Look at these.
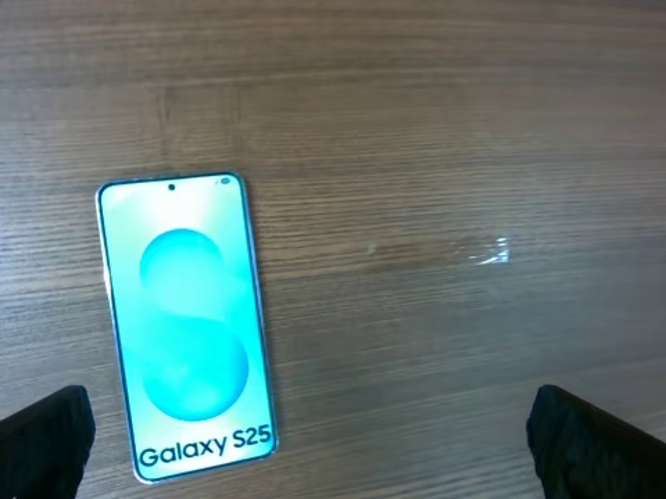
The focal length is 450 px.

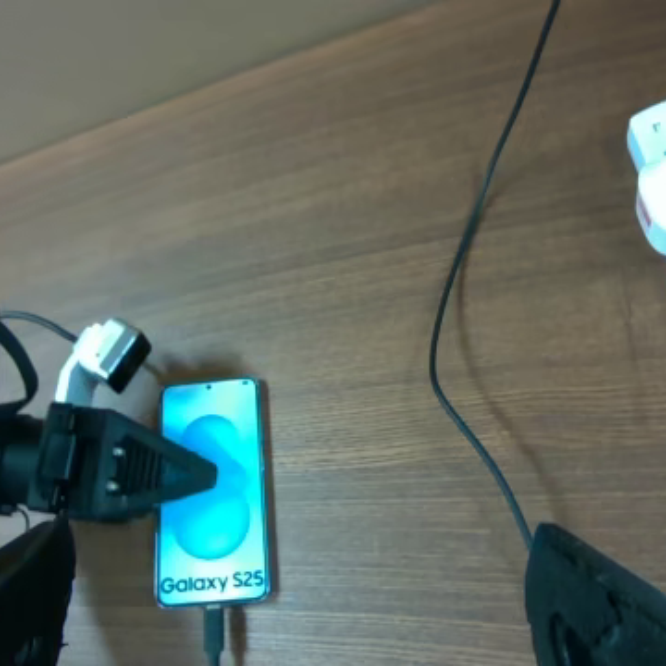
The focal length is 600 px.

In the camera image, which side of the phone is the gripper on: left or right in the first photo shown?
Right
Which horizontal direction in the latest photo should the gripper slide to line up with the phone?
Left
